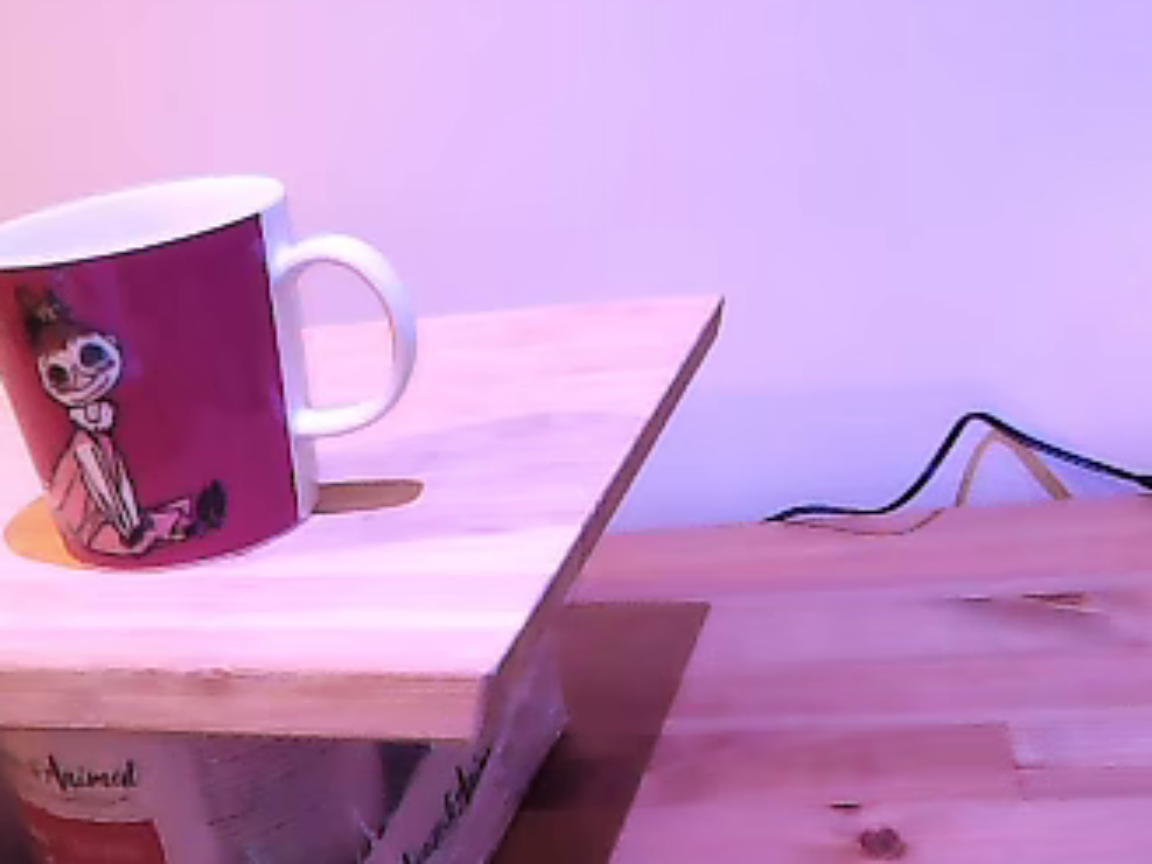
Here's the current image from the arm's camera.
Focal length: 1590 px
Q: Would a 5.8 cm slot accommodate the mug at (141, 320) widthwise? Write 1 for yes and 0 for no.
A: 0
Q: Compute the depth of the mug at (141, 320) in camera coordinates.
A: 37.4 cm
